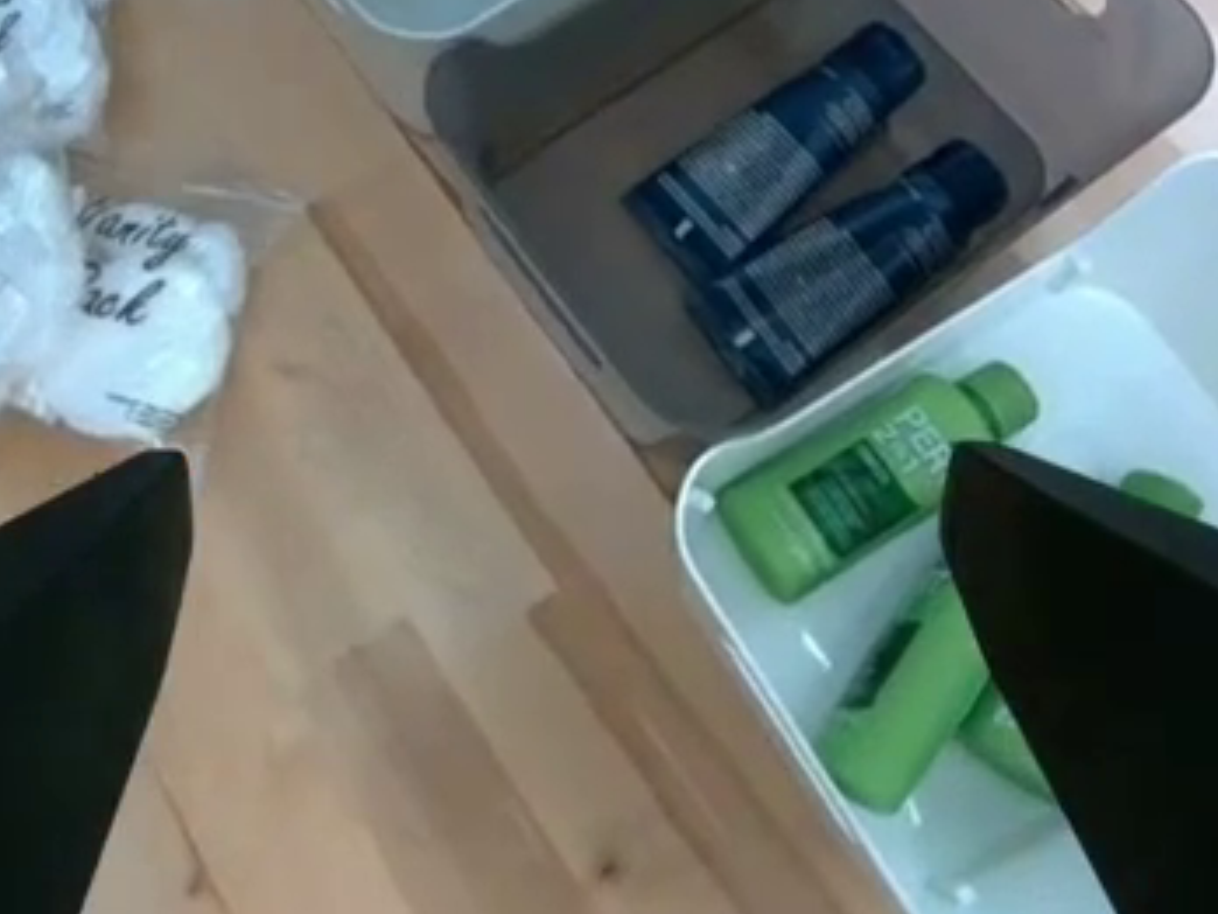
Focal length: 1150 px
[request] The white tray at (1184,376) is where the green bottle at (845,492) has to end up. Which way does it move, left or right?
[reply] right
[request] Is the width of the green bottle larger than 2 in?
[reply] no
